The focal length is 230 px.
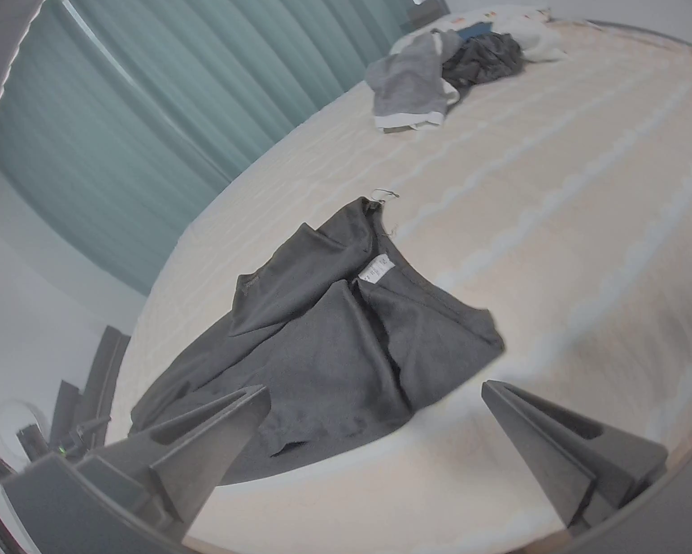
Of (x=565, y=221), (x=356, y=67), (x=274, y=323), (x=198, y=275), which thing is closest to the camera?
(x=565, y=221)

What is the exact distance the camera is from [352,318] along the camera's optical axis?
0.164 meters

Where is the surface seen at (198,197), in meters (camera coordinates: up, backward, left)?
(0.593, -1.575, 1.132)

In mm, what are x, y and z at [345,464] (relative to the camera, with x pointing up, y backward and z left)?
(-121, -127, 3)

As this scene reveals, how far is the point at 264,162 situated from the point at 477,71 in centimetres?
89.2

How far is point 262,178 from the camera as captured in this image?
734 mm

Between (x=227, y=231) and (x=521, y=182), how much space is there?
0.651 meters

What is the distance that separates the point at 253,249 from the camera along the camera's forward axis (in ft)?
1.324

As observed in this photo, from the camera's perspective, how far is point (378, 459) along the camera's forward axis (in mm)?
118

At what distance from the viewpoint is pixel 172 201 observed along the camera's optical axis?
1.538 m

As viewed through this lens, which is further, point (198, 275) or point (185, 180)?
point (185, 180)

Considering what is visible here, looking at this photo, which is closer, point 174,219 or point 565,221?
point 565,221

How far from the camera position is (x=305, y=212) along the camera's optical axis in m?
0.359

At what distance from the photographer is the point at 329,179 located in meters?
0.380

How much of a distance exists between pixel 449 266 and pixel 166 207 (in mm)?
2124

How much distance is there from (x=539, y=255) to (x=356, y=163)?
0.310 m

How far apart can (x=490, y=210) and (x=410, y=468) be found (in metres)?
0.192

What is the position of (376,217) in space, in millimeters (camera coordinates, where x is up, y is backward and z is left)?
(63, -242, -33)

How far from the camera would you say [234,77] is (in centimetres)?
107.3

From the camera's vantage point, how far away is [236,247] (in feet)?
1.535

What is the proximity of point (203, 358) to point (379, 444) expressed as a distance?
270 millimetres

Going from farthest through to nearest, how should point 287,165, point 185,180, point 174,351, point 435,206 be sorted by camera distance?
point 185,180, point 287,165, point 174,351, point 435,206

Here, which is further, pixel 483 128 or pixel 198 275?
pixel 198 275
